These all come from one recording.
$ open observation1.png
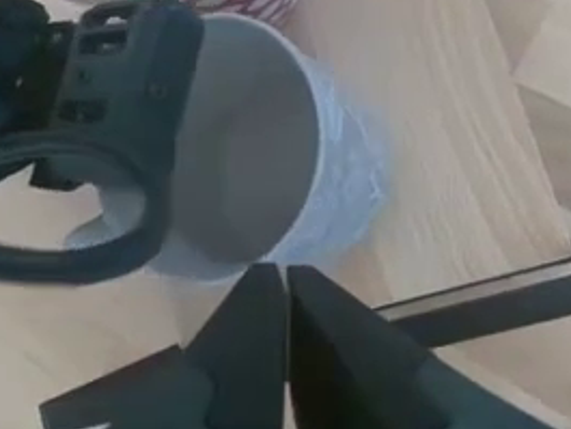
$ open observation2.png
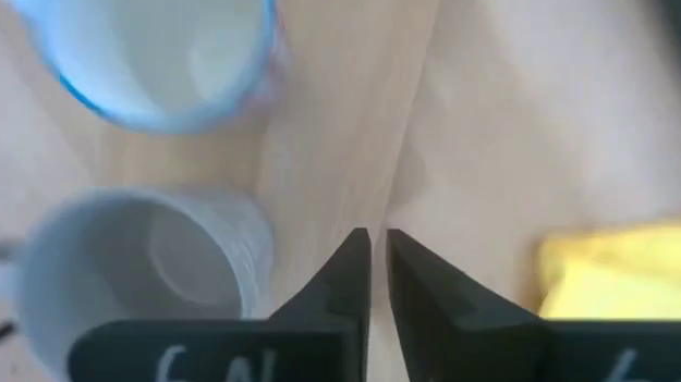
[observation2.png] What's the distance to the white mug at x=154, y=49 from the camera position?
0.126 m, roughly.
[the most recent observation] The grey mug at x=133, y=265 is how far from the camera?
0.214 m or so.
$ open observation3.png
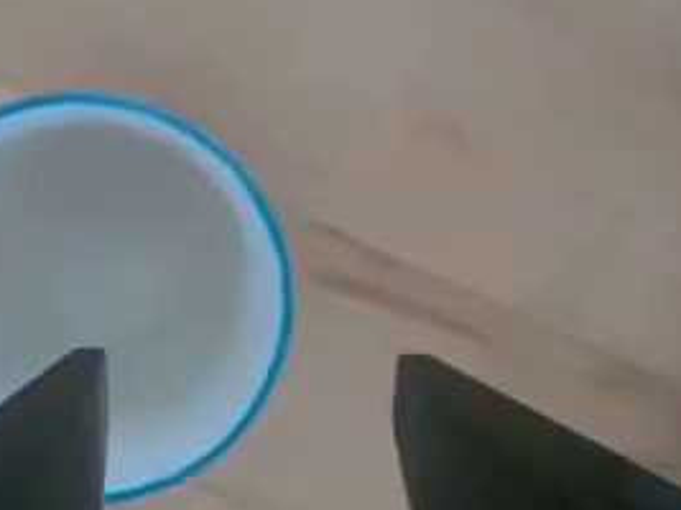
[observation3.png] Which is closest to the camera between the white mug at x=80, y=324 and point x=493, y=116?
I'd say the white mug at x=80, y=324.
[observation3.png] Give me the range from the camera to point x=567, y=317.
I'd say 0.304 m.
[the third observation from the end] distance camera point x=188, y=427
Somewhere near 0.059 m.
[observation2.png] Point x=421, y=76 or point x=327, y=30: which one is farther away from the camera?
Point x=421, y=76, by depth.
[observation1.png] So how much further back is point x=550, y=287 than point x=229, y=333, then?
Estimated 0.129 m.
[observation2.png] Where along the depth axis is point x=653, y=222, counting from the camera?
I'd say 0.275 m.
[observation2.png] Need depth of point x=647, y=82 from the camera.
Looks like 0.265 m.
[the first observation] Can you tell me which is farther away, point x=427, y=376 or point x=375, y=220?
I think point x=375, y=220.
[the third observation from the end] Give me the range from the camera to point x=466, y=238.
Depth: 0.343 m.
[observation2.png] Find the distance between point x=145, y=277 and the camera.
Approximately 0.221 m.
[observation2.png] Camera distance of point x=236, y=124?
I'd say 0.228 m.
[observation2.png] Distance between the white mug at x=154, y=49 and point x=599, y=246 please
About 0.316 m.
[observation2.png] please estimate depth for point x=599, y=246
The camera is 0.270 m from point x=599, y=246.
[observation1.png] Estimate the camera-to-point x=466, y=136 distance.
I'd say 0.347 m.
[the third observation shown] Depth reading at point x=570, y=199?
Around 0.297 m.
